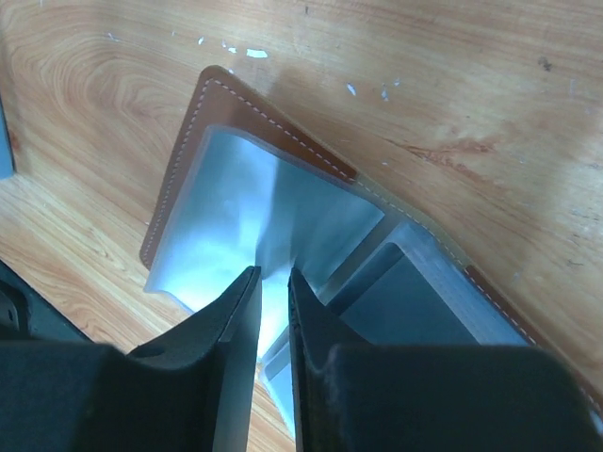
Could you estimate how far pixel 401,215 is from the camera? Tell me briefly. 12.7 cm or so.
What's the camera depth reading for pixel 309,126? Tell me briefly. That's 13.8 cm.
Which is farther away in this picture, pixel 531,54 or pixel 374,143? Tell me briefly. I think pixel 374,143.
Pixel 54,111 or pixel 331,144, farther from camera? Tell me briefly. Pixel 54,111 is further.
How far into the scene is pixel 140,293, counting from the camera? Tell me briefly. 22.3 cm or so.
Straight-line distance, pixel 309,126 to pixel 374,143? Tell me briefly. Straight line: 2.4 cm.
